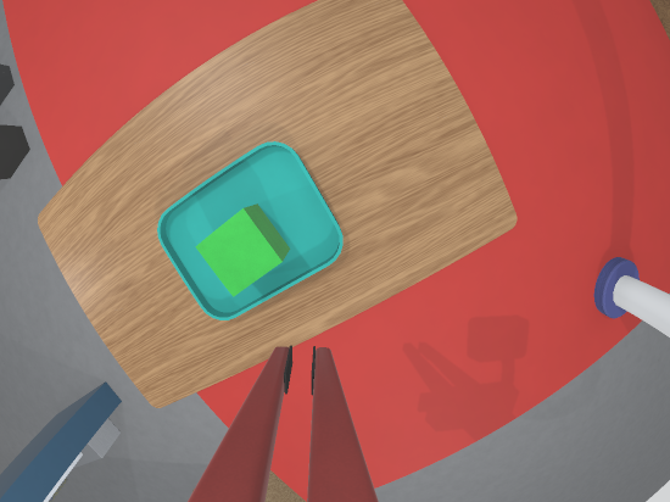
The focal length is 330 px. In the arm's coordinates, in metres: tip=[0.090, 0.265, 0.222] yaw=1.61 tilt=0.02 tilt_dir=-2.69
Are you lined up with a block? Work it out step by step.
Block: at (244, 249)
Spot straight below the gripper: (318, 253)
Error right in the picture ≈ -0.066 m
Error up in the picture ≈ 0.017 m
Picture right, in the arm's axes = (cos(yaw), sin(yaw)) = (cos(1.61), sin(1.61)) = (-0.039, 0.999)
Picture up, in the arm's axes = (-sin(yaw), cos(yaw)) = (-0.999, -0.039)
Move = error right · picture right + error up · picture up = -0.066 · (-0.039, 0.999) + 0.017 · (-0.999, -0.039) = (-0.014, -0.067) m
Target = tip + move = (0.090, 0.265) + (-0.014, -0.067) = (0.076, 0.198) m
Distance to move = √((-0.014)² + (-0.067)²) = 0.068 m
Lined up (within 0.02 m)? 0.068 ≥ 0.02, so no
